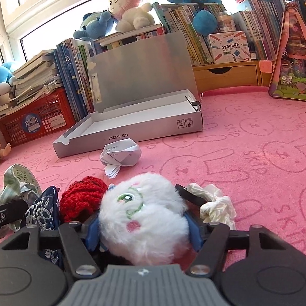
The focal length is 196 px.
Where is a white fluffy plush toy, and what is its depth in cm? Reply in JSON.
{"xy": [143, 218], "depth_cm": 11.5}
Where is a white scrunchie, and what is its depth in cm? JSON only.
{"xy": [217, 204], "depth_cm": 12.7}
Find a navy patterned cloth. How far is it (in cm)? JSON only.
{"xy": [43, 207], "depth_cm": 13.2}
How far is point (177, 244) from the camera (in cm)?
10.7
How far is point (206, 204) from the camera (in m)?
0.131
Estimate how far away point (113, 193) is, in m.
0.140
